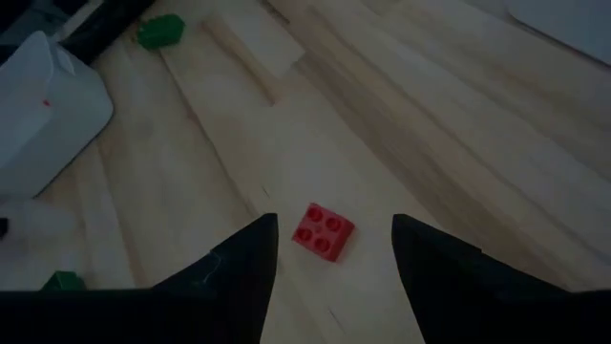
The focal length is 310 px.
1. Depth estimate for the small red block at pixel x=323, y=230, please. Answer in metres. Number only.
0.218
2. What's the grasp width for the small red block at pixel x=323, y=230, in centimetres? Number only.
3.6
